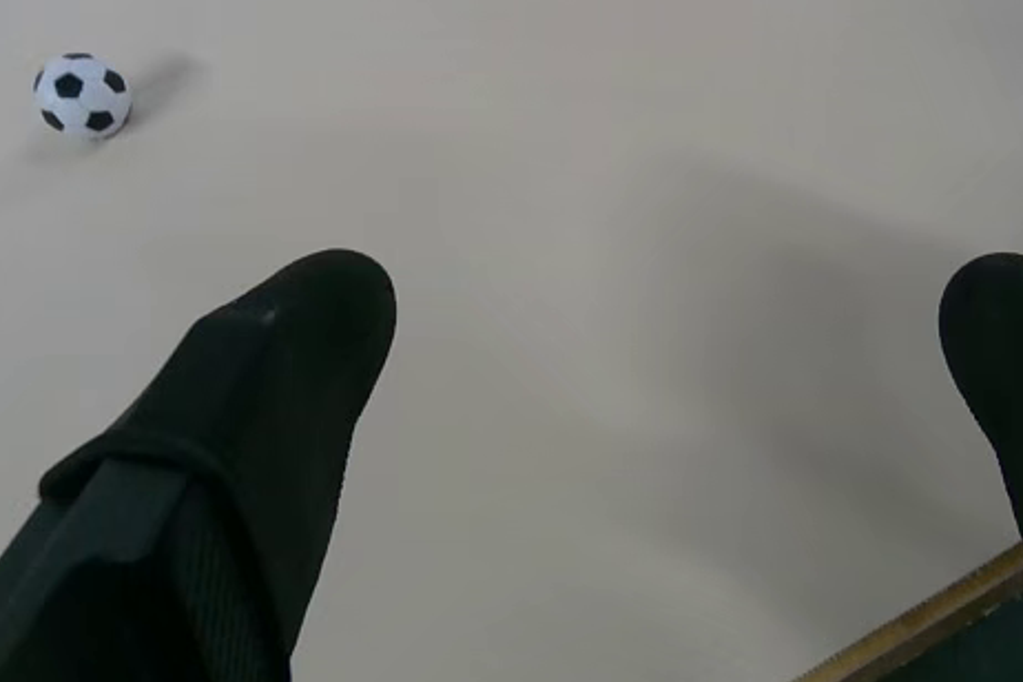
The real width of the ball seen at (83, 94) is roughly 2.4 centimeters.
